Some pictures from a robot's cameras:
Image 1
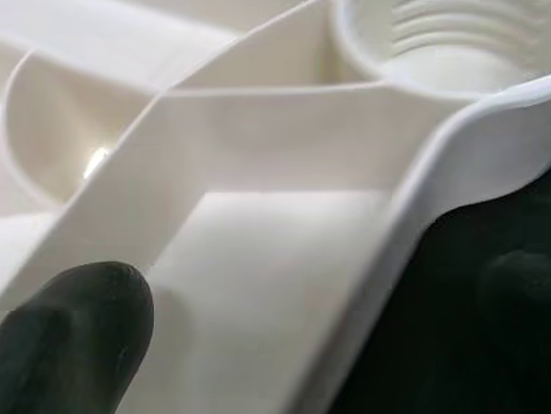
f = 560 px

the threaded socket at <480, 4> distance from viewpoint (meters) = 0.129
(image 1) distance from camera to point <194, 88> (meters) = 0.121
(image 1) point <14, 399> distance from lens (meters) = 0.057
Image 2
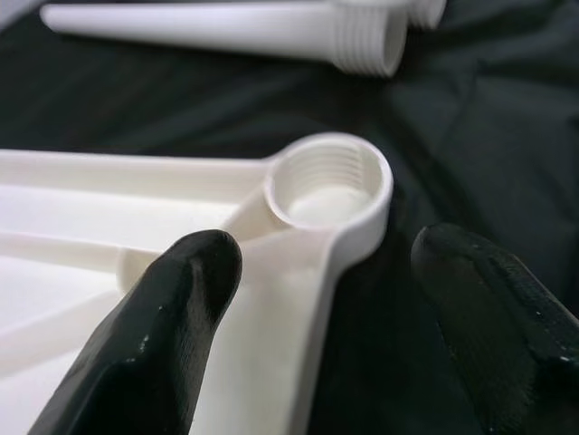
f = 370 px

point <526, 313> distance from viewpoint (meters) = 0.061
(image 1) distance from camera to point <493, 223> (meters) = 0.113
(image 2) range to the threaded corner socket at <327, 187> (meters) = 0.175
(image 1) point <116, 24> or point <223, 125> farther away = point <116, 24>
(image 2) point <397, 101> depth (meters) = 0.218
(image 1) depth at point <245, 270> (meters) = 0.118
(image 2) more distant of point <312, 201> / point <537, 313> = point <312, 201>
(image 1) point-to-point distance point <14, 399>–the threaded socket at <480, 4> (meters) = 0.121
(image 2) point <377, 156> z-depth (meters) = 0.156
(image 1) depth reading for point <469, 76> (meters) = 0.132
